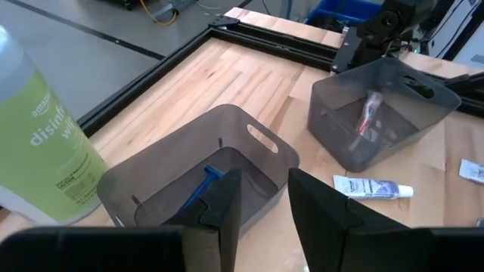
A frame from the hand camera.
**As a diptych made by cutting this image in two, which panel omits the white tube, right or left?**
left

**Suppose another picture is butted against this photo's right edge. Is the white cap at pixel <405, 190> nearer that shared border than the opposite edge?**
yes

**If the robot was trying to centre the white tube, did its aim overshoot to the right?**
no

